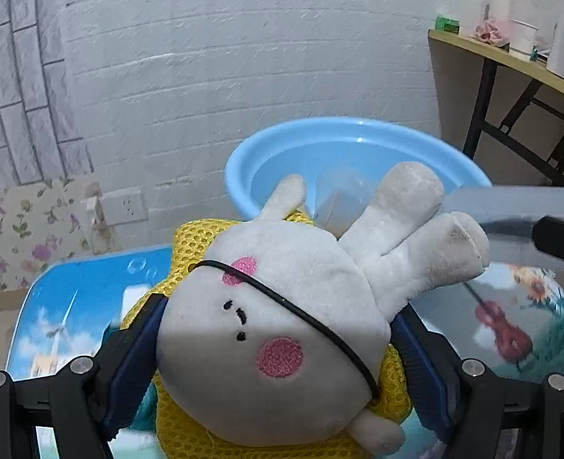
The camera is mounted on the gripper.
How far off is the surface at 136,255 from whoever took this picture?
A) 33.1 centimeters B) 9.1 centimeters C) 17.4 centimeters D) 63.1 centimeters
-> A
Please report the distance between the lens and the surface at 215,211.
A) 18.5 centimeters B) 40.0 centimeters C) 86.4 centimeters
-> C
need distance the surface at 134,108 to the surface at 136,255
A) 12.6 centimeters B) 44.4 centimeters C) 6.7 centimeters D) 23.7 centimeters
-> B
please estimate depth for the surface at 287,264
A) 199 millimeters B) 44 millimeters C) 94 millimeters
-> C
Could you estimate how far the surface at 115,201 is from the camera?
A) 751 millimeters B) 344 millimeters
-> A
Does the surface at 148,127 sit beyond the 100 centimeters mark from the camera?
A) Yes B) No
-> B
